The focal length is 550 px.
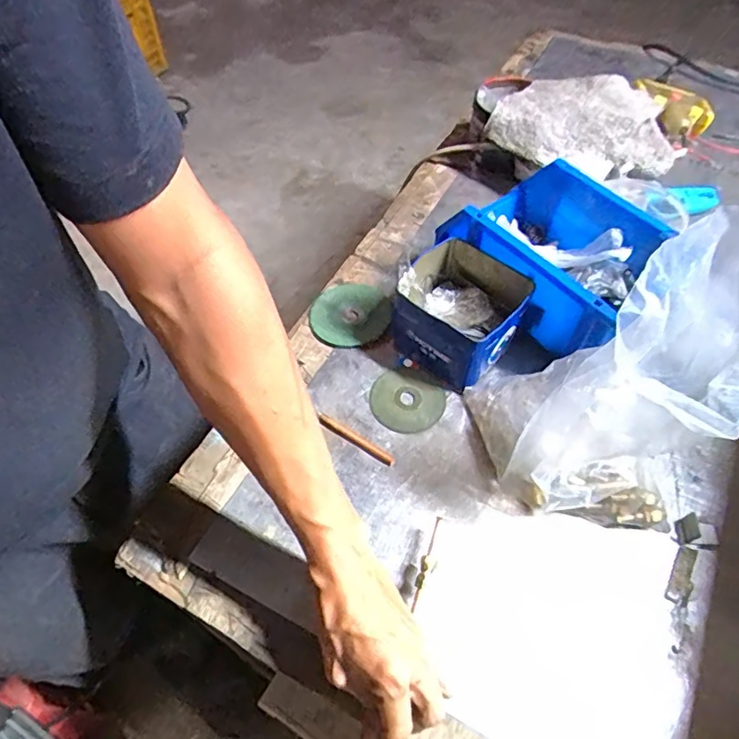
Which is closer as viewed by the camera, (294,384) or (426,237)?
(294,384)

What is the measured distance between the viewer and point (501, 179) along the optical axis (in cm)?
77.5

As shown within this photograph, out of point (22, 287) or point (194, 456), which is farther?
point (194, 456)

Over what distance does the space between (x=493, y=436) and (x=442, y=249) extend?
223 mm

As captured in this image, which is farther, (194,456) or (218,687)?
(218,687)

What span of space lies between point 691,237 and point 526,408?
0.202m

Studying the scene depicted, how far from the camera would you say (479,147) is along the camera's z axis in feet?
2.533

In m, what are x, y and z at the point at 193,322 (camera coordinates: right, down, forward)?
(-0.101, -0.027, 0.314)

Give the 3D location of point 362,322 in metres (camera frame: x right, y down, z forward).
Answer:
(-0.009, -0.055, 0.645)

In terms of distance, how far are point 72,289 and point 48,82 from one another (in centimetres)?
11.1

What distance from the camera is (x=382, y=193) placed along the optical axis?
5.833 feet

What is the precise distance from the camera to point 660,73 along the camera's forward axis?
985 mm

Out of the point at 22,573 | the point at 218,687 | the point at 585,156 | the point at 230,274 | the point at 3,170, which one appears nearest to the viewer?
the point at 3,170

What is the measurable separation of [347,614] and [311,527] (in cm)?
6.7

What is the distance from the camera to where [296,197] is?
1.876m

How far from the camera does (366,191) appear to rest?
1811 mm

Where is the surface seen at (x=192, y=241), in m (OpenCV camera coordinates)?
(-0.094, -0.068, 0.291)

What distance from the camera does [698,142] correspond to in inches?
32.30

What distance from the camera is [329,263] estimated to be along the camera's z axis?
5.882 ft

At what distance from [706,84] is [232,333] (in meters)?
0.991

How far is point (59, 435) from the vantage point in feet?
1.233

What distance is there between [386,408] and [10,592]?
1.247 feet

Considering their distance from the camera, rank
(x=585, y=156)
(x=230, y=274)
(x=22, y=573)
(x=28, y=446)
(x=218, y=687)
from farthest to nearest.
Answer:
1. (x=218, y=687)
2. (x=585, y=156)
3. (x=22, y=573)
4. (x=28, y=446)
5. (x=230, y=274)
